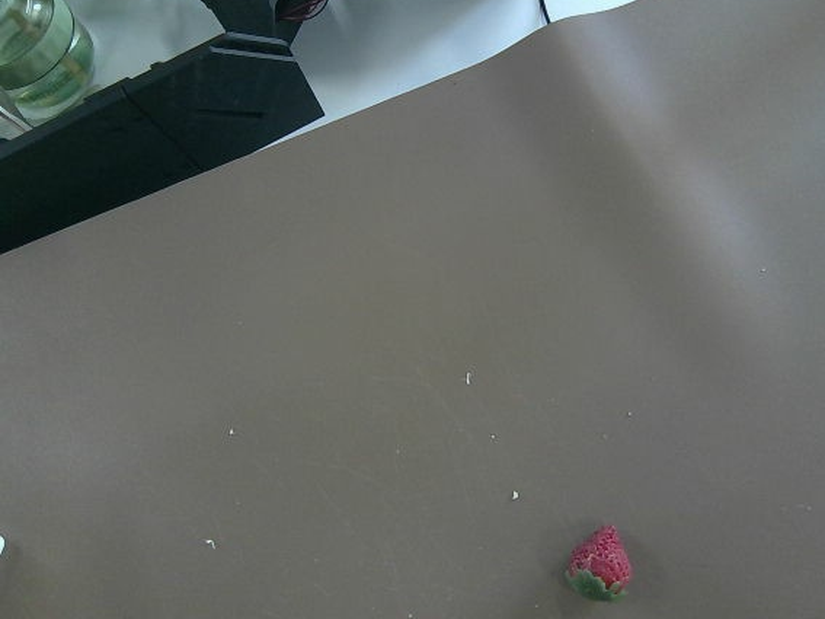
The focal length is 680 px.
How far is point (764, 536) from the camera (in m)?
0.365
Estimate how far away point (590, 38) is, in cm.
46.3
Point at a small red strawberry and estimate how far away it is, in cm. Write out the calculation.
Pixel: (601, 564)
Edge pixels: (568, 583), (626, 554)
Size in the image = sqrt((626 - 568)^2 + (583 - 554)^2) = 65 px
Real size: about 3.4 cm
Distance = focal length * real size / size in the image = 680 * 3.4 / 65 = 35.6 cm
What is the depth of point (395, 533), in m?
0.381
